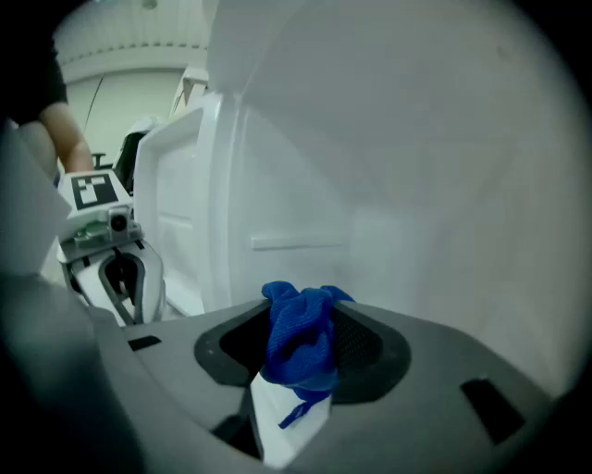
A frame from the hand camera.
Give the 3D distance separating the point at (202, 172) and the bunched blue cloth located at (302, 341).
Roughly 0.17 m.
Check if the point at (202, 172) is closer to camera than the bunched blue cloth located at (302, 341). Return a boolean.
False
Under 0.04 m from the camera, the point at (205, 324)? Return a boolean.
False
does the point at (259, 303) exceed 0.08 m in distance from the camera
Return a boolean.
True
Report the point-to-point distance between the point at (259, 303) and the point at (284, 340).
The distance is about 0.03 m.
